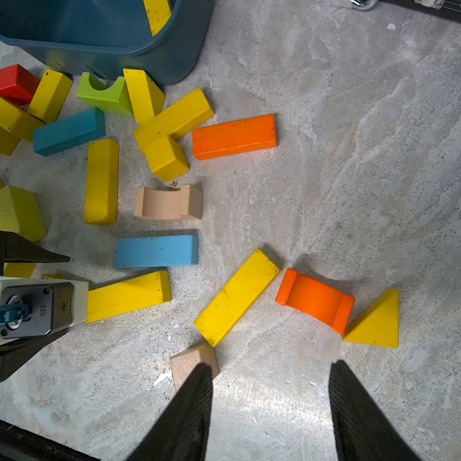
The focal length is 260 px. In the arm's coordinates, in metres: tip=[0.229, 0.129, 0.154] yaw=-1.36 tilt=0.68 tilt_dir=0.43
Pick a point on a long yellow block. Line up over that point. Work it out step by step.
Long yellow block: at (256, 272)
Where the gripper would land: (291, 320)
Gap right in the picture ≈ -0.030 m
Gap up in the picture ≈ 0.041 m
Picture right, in the arm's axes = (cos(yaw), sin(yaw)) = (cos(-1.36), sin(-1.36)) = (0.209, -0.978)
Picture up, in the arm's axes = (-sin(yaw), cos(yaw)) = (0.978, 0.209)
Move = gap right · picture right + gap up · picture up = -0.030 · (0.209, -0.978) + 0.041 · (0.978, 0.209) = (0.034, 0.038) m
New position = tip + move = (0.229, 0.129) + (0.034, 0.038) = (0.263, 0.167) m
Distance to move = √(0.034² + 0.038²) = 0.051 m
Lined up before the move (within 0.02 m)? 0.051 ≥ 0.02, so no
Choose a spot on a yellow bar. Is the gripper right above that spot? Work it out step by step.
Yellow bar: at (103, 159)
Where the gripper would land: (291, 320)
Gap right in the picture ≈ -0.211 m
Gap up in the picture ≈ 0.161 m
Picture right, in the arm's axes = (cos(yaw), sin(yaw)) = (cos(-1.36), sin(-1.36)) = (0.209, -0.978)
Picture up, in the arm's axes = (-sin(yaw), cos(yaw)) = (0.978, 0.209)
Move = gap right · picture right + gap up · picture up = -0.211 · (0.209, -0.978) + 0.161 · (0.978, 0.209) = (0.113, 0.240) m
New position = tip + move = (0.229, 0.129) + (0.113, 0.240) = (0.342, 0.369) m
Distance to move = √(0.113² + 0.240²) = 0.265 m
Lined up (within 0.02 m)? 0.265 ≥ 0.02, so no
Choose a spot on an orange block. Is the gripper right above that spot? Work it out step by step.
Orange block: at (305, 293)
Where the gripper would land: (291, 320)
Gap right in the picture ≈ 0.014 m
Gap up in the picture ≈ 0.025 m
Picture right, in the arm's axes = (cos(yaw), sin(yaw)) = (cos(-1.36), sin(-1.36)) = (0.209, -0.978)
Picture up, in the arm's axes = (-sin(yaw), cos(yaw)) = (0.978, 0.209)
Move = gap right · picture right + gap up · picture up = 0.014 · (0.209, -0.978) + 0.025 · (0.978, 0.209) = (0.027, -0.008) m
New position = tip + move = (0.229, 0.129) + (0.027, -0.008) = (0.256, 0.121) m
Distance to move = √(0.027² + (-0.008)²) = 0.028 m
Lined up (within 0.02 m)? 0.028 ≥ 0.02, so no
